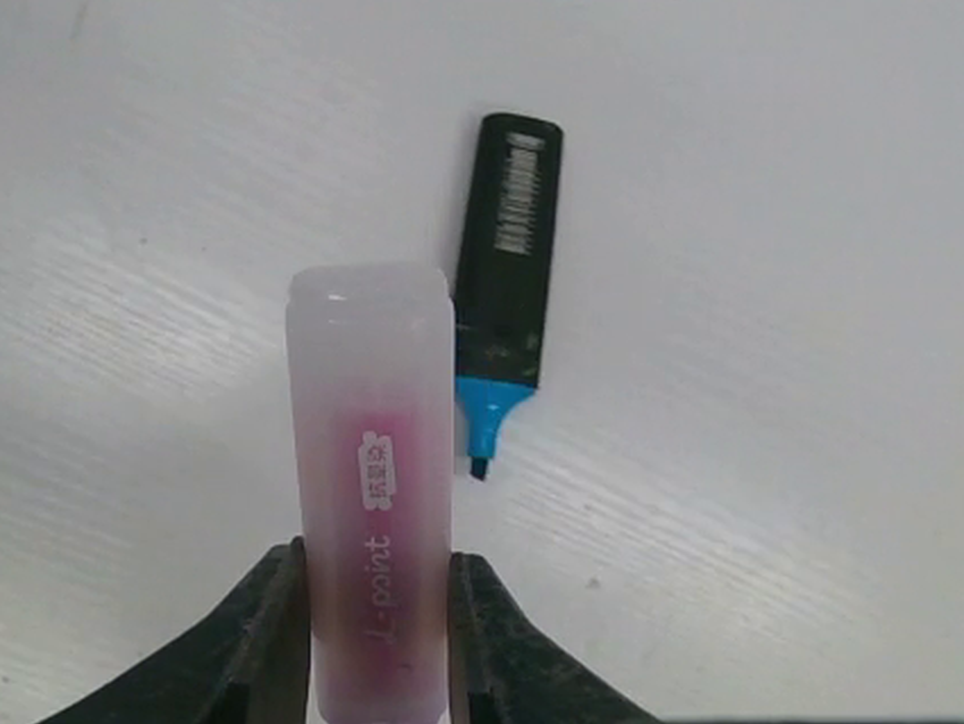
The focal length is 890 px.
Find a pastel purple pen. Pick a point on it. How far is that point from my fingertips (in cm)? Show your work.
Where the fingertips would meet: pixel (382, 565), depth ≈ 14.9 cm
Pastel purple pen: pixel (368, 330), depth ≈ 11.6 cm
Forward = object depth - fingertip depth = 11.6 - 14.9 = -3.3 cm
Right of the fingertips ≈ 0.0 cm
Down from the fingertips ≈ -3.4 cm
Total distance = sqrt(forward^2 + right^2 + down^2) = sqrt((-3.3)^2 + 0.0^2 + (-3.4)^2) = 4.7 cm
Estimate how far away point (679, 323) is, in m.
0.261
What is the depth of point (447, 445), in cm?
13.0
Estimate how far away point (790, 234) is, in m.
0.266
